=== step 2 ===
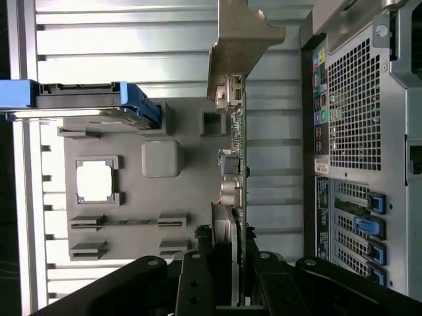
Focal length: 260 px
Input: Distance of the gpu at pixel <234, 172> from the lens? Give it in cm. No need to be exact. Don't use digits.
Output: fourteen centimetres
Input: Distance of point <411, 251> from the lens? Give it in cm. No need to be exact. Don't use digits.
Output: eighteen centimetres
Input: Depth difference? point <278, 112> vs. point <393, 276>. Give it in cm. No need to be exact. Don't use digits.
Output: fifteen centimetres
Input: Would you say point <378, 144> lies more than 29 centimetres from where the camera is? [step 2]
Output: nope
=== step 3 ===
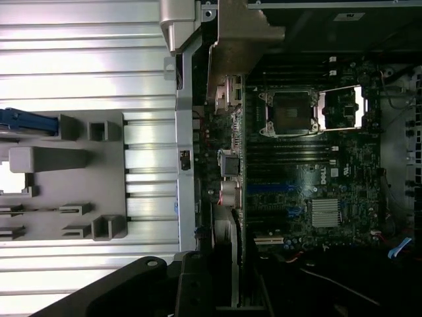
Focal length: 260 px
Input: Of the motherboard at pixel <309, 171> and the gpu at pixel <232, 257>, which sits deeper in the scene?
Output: the motherboard
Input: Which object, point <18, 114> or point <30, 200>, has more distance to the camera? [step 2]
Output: point <30, 200>
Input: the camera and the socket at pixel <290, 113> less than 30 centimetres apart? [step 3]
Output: nope
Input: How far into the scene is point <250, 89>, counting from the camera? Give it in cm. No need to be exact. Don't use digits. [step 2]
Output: thirty-four centimetres
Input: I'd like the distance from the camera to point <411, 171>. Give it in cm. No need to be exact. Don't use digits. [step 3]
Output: forty-three centimetres
